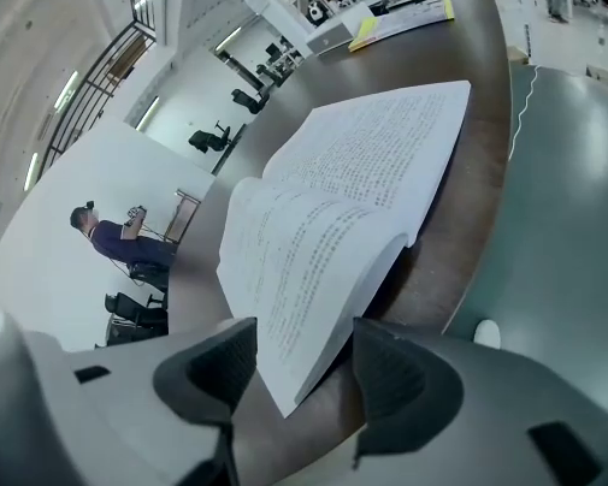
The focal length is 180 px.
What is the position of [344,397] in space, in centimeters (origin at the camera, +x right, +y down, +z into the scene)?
(3.0, 11.2, 10.9)

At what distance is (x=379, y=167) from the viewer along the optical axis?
15.0cm

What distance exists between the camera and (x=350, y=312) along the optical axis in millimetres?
108

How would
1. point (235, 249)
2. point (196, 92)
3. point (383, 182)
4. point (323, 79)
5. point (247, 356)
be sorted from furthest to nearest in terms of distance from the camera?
1. point (196, 92)
2. point (323, 79)
3. point (235, 249)
4. point (383, 182)
5. point (247, 356)

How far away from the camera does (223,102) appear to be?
3714mm

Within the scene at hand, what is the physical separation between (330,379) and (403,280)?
3.61 inches

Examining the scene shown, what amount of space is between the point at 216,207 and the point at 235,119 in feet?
16.44

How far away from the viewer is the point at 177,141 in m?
3.45

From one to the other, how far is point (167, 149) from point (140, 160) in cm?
38.1

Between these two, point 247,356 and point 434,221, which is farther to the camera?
point 434,221

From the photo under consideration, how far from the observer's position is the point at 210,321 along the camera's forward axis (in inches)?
10.87

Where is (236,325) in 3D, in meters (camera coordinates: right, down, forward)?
(-0.032, 0.039, 0.079)

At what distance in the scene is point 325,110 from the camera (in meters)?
0.27

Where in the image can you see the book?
(338, 205)

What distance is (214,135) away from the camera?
3655 millimetres

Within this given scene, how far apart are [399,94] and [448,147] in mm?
115

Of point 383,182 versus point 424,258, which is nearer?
point 424,258

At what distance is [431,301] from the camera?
100mm
